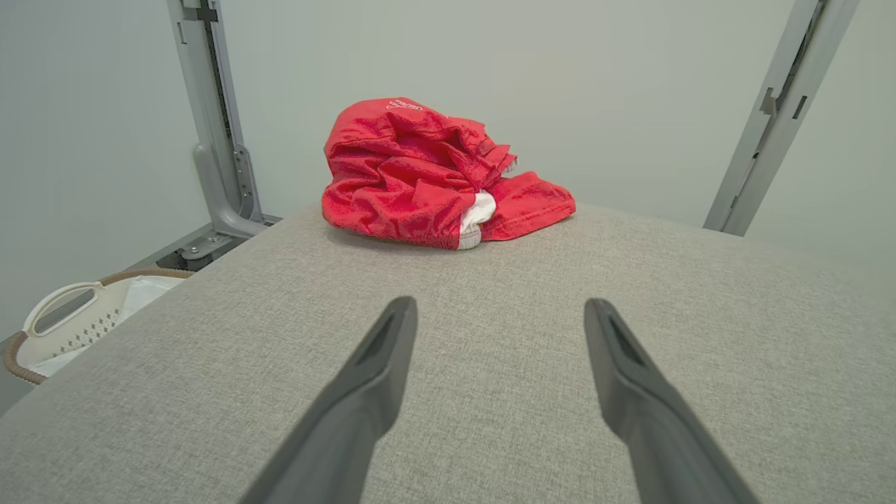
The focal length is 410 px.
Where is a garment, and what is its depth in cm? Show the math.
Position in the image: (434, 175)
Edges: (325, 154), (575, 204)
Span in the image = √((575 − 325)² + (204 − 154)²) = 255 px
Actual span ≈ 24.7 cm
Distance = focal length × actual span ÷ span in the image = 410 × 24.7 ÷ 255 = 39.7 cm
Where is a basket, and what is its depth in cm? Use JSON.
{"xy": [81, 316], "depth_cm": 59.5}
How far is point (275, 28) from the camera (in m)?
0.750
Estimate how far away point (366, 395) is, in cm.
7.6
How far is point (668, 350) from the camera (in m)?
0.278
